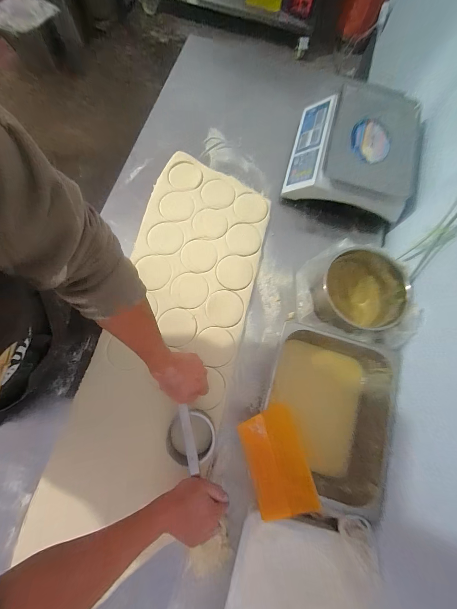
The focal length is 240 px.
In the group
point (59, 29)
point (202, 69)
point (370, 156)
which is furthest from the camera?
point (59, 29)

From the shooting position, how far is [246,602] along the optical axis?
45.1 centimetres

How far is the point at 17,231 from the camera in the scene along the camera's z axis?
0.672 ft

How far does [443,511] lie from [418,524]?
0.181 ft

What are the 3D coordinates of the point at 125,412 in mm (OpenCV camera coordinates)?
(-258, 270, 607)

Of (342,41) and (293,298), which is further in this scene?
(342,41)

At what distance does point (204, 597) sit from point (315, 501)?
0.988 feet

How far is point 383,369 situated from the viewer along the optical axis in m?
0.541

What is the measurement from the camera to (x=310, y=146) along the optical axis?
0.696 m

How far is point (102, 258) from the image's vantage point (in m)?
0.289

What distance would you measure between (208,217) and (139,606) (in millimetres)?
886

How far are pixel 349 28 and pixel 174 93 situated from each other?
6.152ft

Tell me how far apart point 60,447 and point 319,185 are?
913 millimetres

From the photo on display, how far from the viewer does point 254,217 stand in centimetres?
69.4

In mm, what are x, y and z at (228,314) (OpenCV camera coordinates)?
(1, 27, 627)

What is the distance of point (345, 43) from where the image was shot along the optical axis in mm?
1854

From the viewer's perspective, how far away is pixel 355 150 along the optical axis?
65.6cm

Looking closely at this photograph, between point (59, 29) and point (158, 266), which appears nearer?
point (158, 266)

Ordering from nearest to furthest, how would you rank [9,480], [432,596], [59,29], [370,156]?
[432,596], [9,480], [370,156], [59,29]

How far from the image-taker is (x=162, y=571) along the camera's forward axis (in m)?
0.503

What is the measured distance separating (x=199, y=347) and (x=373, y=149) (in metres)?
0.706

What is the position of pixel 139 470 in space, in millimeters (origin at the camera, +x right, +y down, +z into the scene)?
(-203, 377, 552)

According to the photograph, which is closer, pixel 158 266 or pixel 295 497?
pixel 295 497
